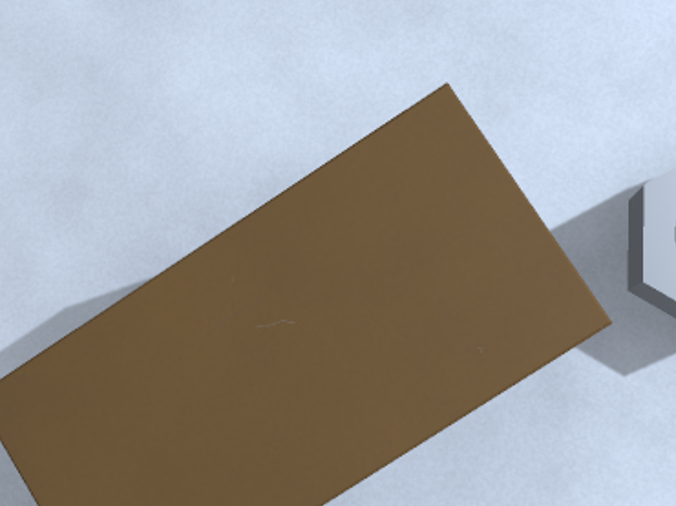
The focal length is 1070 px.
Looking through the camera, the block at (289, 358) is about 16cm away.
The point at (488, 464) sits 22cm from the camera.
The scene depth at the point at (609, 125) is 23cm.
The point at (574, 6) is at a depth of 23cm.
